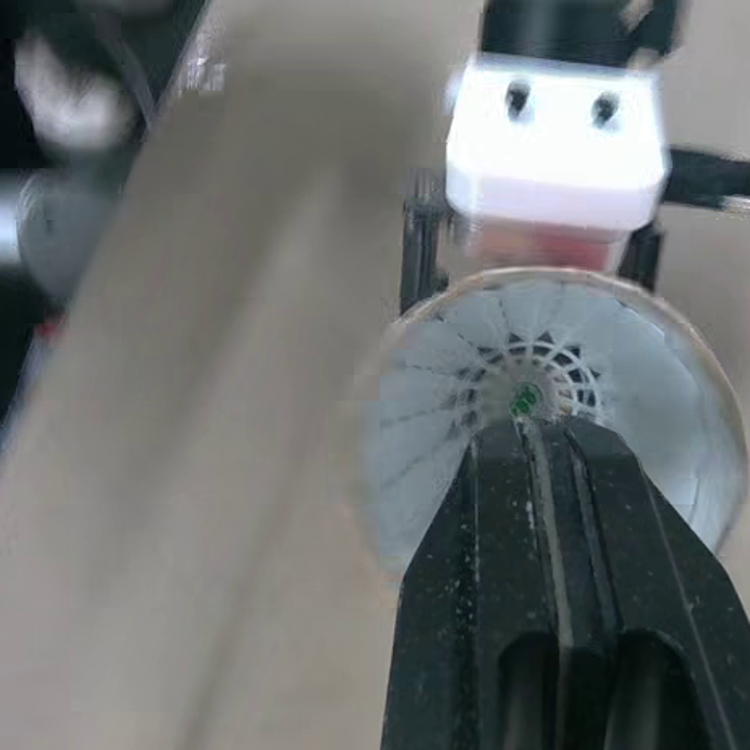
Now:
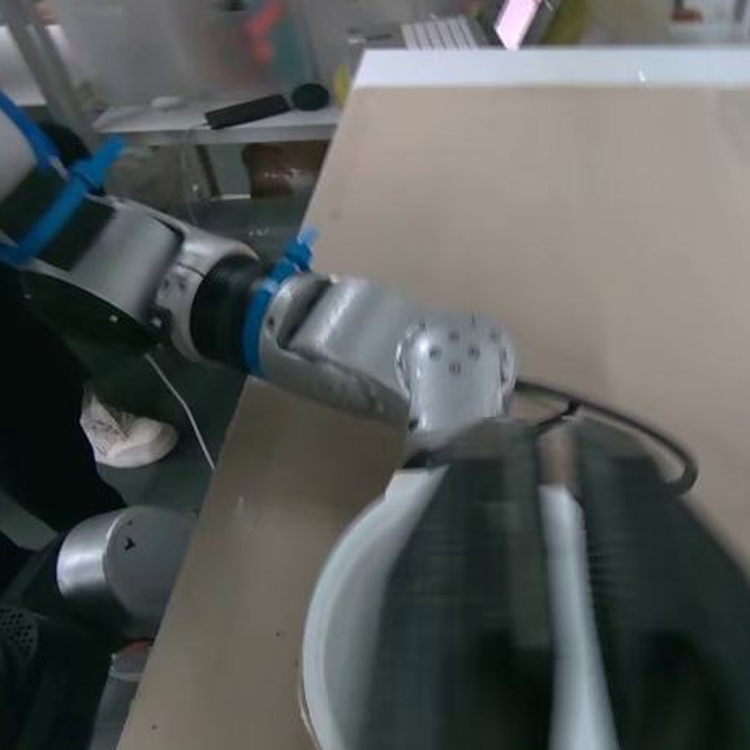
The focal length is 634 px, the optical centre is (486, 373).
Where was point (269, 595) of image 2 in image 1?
[182, 314]
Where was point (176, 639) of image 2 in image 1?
[75, 343]
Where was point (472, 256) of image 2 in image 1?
out of view
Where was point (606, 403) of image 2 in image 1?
hidden
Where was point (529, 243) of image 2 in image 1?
out of view
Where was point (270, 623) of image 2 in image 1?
[181, 344]
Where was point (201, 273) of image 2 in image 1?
out of view
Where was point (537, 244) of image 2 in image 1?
out of view
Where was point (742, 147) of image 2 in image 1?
out of view
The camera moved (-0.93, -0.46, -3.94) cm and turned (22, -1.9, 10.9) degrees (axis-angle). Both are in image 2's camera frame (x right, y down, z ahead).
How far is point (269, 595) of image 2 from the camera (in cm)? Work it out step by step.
Same point in image 1: (182, 314)
Lens distortion: small
Corrected for the turn = (182, 314) rotated by (-22, 1.9, -10.9) degrees = (209, 621)
Disparity in x = 209 - 269 = -60 px
Pixels from centre = 209 - 486 = -277 px
Depth = (focal length * move right - pixels from centre * move ahead) / disparity = (634 * (-0.93) - (-277) * (-3.94)) / (-60) = (-589.62 - 1091.38) / (-60) = -1681 / (-60) = 28.0 cm
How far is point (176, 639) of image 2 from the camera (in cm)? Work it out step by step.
Same point in image 1: (75, 343)
Lens distortion: small
Corrected for the turn = (75, 343) rotated by (-22, 1.9, -10.9) degrees = (98, 676)
Disparity in x = 98 - 176 = -78 px
Pixels from centre = 98 - 486 = -388 px
Depth = (focal length * move right - pixels from centre * move ahead) / disparity = (634 * (-0.93) - (-388) * (-3.94)) / (-78) = (-589.62 - 1528.72) / (-78) = -2118.34 / (-78) = 27.2 cm
